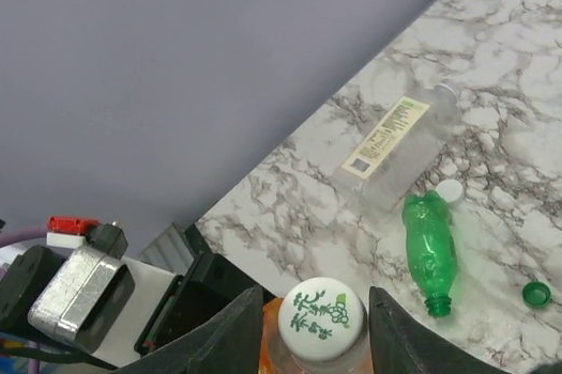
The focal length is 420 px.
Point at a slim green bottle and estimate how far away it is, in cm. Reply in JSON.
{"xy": [433, 266], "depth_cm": 50.1}
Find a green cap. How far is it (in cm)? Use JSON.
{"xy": [535, 292], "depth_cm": 47.8}
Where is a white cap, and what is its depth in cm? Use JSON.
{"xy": [321, 318], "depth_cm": 13.9}
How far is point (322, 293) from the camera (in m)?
0.142
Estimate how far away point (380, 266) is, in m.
0.586
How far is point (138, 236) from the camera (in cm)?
76.6
